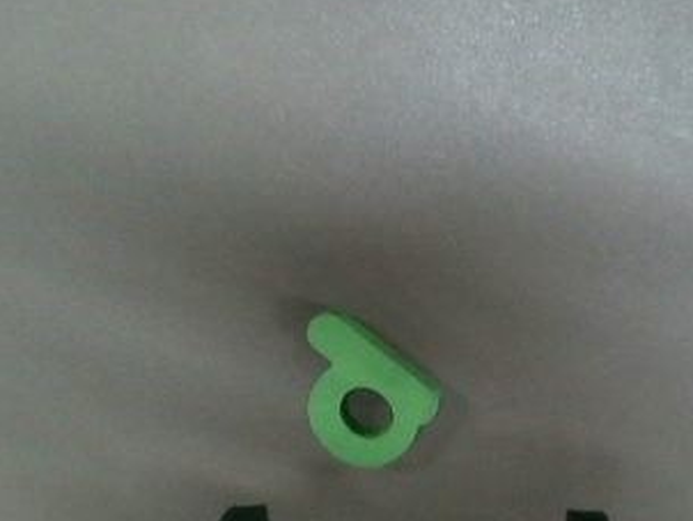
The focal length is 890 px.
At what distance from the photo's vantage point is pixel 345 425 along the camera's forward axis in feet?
0.629

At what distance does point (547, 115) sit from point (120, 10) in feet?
0.305

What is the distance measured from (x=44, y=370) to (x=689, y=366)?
0.142 metres

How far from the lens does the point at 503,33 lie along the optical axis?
18.2cm

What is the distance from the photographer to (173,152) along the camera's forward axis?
197mm

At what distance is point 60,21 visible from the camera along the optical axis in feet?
0.647

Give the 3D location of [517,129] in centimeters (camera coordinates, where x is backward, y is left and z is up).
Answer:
(-18.4, -3.6, 2.8)

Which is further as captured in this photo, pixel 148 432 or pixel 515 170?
pixel 148 432

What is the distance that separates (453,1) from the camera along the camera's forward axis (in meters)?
0.183

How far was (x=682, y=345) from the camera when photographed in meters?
0.184

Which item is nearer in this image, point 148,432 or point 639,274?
point 639,274

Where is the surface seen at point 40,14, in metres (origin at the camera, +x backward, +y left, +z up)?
(-0.198, 0.064, 0.052)

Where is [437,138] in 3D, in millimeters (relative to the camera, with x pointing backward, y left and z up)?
(-187, -20, 26)

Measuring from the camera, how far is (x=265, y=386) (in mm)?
201

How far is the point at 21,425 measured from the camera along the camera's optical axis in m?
0.211

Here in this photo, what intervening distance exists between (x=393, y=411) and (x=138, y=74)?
0.295 feet

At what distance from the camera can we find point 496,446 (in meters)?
0.194

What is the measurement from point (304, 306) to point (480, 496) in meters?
0.057

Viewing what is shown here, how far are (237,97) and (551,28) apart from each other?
6.8 cm

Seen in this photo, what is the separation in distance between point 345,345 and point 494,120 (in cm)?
5.7
